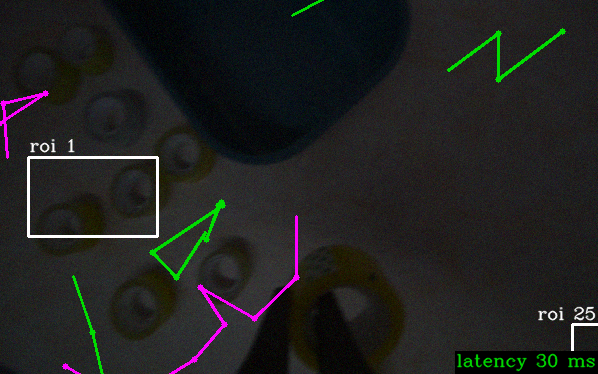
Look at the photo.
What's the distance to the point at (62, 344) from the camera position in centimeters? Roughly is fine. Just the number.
20
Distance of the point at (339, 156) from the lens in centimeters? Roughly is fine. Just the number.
20
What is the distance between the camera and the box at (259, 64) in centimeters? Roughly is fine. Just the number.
21
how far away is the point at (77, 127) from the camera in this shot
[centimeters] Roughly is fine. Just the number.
22
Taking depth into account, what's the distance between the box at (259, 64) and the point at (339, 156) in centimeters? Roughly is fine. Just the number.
12
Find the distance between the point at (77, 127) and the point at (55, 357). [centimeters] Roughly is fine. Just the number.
21
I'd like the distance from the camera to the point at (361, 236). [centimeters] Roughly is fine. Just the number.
20
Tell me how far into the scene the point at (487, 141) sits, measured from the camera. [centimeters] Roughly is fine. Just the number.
20
